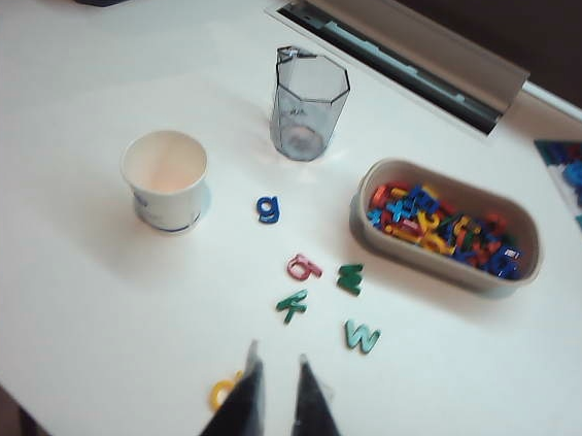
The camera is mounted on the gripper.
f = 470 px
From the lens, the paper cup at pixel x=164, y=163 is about 45.1 cm away.
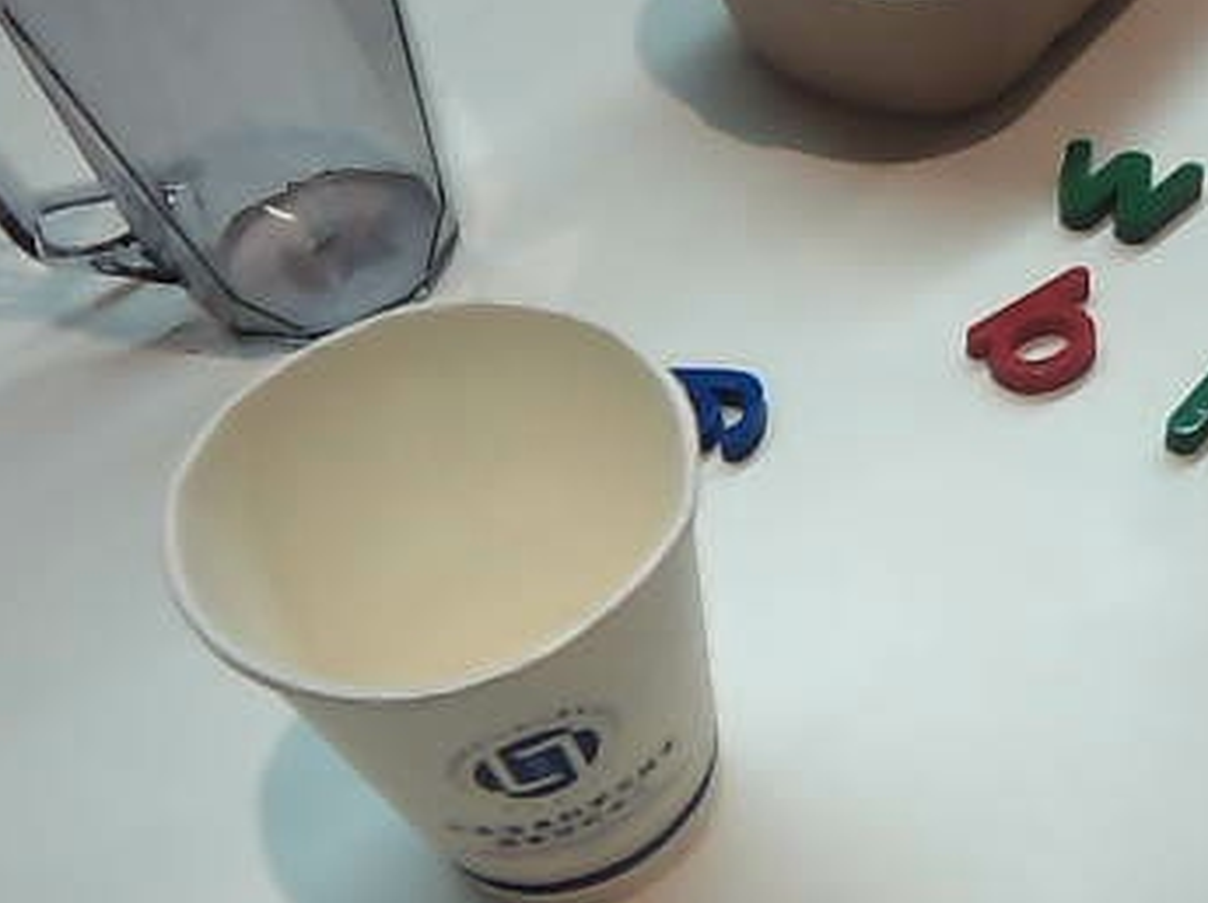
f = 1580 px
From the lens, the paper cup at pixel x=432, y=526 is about 26.2 cm away.
